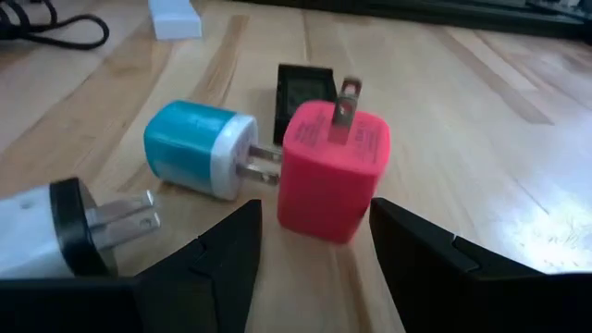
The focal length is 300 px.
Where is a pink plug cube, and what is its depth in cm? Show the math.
Location: (334, 171)
Endpoints: (282, 158), (376, 185)
Size in the image = √((376 − 282)² + (185 − 158)²) = 98 px
Actual size ≈ 3.0 cm
Depth = focal length × actual size ÷ size in the image = 300 × 3.0 ÷ 98 = 9.2 cm
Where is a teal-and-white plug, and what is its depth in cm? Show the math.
Location: (200, 147)
Endpoints: (202, 192), (223, 110)
Size in the image = √((223 − 202)² + (192 − 110)²) = 85 px
Actual size ≈ 3.2 cm
Depth = focal length × actual size ÷ size in the image = 300 × 3.2 ÷ 85 = 11.3 cm
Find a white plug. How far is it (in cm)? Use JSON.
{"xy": [55, 230], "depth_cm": 7.2}
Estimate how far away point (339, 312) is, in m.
0.10
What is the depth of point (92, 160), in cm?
13.0
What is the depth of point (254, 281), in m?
0.10
